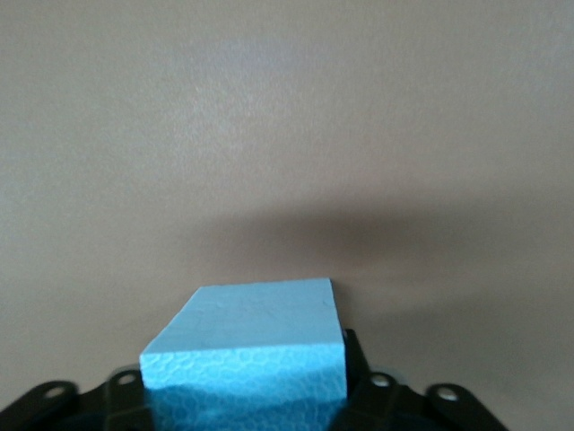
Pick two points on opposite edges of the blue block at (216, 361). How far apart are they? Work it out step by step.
True size ≈ 6.0 cm
Opposite edges: (141, 367), (343, 352)
Apparent size = √((343 − 141)² + (367 − 352)²) = 203 px
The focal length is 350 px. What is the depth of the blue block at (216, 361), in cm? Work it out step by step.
Depth = focal length × true size ÷ apparent size = 350 × 6.0 ÷ 203 = 10.3 cm
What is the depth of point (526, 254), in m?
0.15
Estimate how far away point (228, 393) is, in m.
0.10
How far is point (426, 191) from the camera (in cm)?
15.0
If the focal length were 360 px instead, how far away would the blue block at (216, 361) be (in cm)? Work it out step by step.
Depth = focal length × true size ÷ apparent size = 360 × 6.0 ÷ 203 = 10.6 cm
